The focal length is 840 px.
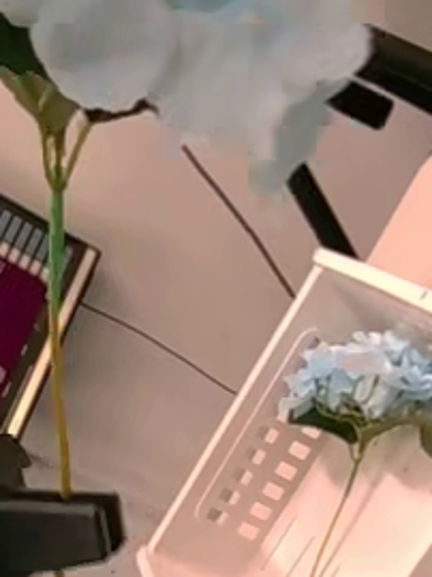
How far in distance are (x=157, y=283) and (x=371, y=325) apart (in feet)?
5.038

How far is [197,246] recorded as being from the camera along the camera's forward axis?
7.729 feet

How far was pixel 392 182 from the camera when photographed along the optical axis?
254.4 centimetres

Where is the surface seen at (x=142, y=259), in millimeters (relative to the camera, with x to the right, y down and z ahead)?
(-201, -73, 2309)

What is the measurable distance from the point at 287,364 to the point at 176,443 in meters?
1.643

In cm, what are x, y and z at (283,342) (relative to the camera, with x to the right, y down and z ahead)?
(6.4, 5.5, 82.8)

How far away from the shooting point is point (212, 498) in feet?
2.755

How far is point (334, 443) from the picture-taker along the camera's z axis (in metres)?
0.840

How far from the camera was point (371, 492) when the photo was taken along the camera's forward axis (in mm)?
750

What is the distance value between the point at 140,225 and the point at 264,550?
1531 millimetres

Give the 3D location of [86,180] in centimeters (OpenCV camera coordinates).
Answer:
(-33.8, -27.4, 223.6)

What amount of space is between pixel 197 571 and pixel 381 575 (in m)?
0.223

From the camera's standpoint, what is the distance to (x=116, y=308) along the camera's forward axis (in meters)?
2.302

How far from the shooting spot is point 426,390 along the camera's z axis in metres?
0.699

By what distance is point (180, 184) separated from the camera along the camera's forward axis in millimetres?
2315

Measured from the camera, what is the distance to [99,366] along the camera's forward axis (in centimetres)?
230.7
